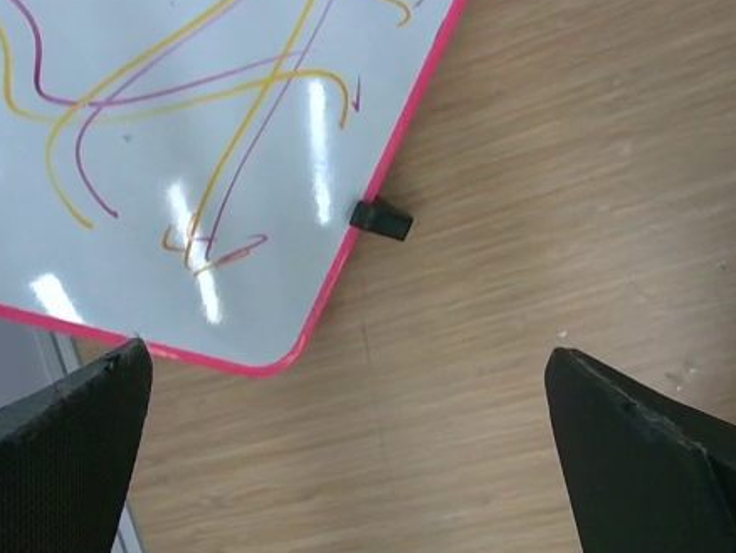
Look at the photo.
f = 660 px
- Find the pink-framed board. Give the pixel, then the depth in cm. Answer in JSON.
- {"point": [133, 86], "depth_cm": 26.4}
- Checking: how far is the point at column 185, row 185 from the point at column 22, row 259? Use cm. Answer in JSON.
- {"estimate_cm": 7.4}
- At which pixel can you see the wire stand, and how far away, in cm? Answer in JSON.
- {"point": null, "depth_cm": null}
